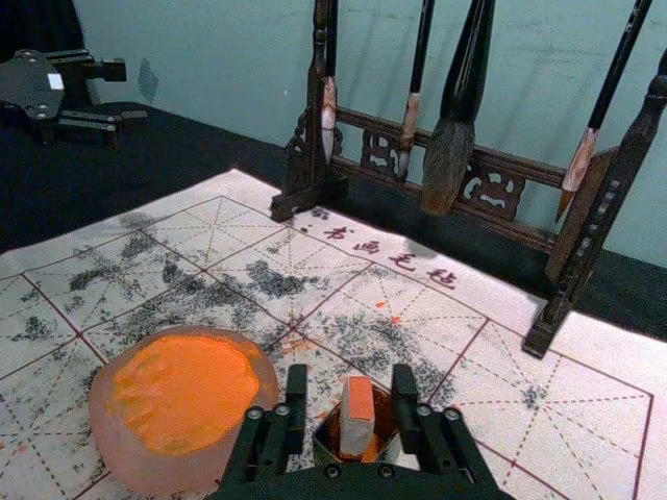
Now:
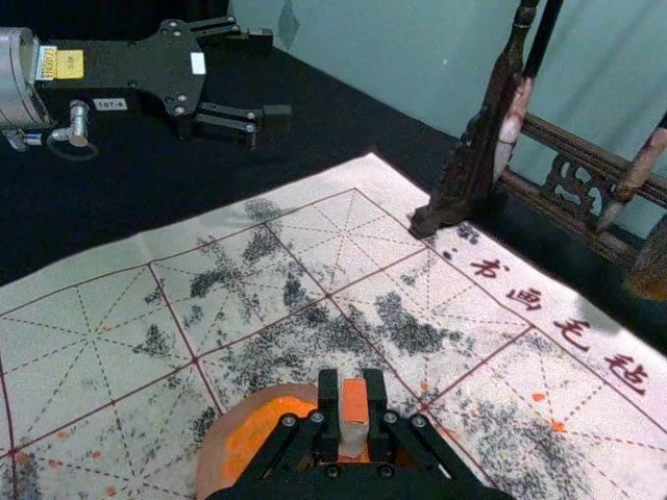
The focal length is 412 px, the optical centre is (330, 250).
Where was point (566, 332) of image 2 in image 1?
[398, 262]
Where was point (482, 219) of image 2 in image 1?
[330, 203]
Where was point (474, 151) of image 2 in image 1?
[308, 143]
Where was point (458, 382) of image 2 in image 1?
[318, 307]
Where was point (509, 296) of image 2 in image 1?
[355, 248]
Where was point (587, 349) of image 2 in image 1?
[413, 269]
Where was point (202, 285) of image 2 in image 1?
[81, 282]
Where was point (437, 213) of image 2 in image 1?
[289, 198]
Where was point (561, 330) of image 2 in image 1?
[394, 261]
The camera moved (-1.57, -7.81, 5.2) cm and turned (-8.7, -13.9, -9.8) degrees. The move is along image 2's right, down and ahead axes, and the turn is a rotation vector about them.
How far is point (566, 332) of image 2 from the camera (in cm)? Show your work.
Same point in image 1: (398, 262)
Lens distortion: small
Without the rotation = (398, 262) rotated by (8.7, 13.9, 9.8) degrees = (510, 219)
Disparity in y = 219 - 332 = -113 px
Pixels from centre = 219 - 250 = -31 px
Depth = (focal length × move down - pixels from centre × move ahead) / disparity = (412 × (-7.81) - (-31) × 5.2) / (-113) = (-3217.72 - (-161.2)) / (-113) = -3056.52 / (-113) = 27.0 cm
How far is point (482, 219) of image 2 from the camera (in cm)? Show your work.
Same point in image 1: (330, 203)
Lens distortion: small
Without the rotation = (330, 203) rotated by (8.7, 13.9, 9.8) degrees = (447, 145)
Disparity in y = 145 - 219 = -74 px
Pixels from centre = 145 - 250 = -105 px
Depth = (focal length × move down - pixels from centre × move ahead) / disparity = (412 × (-7.81) - (-105) × 5.2) / (-74) = (-3217.72 - (-546)) / (-74) = -2671.72 / (-74) = 36.1 cm
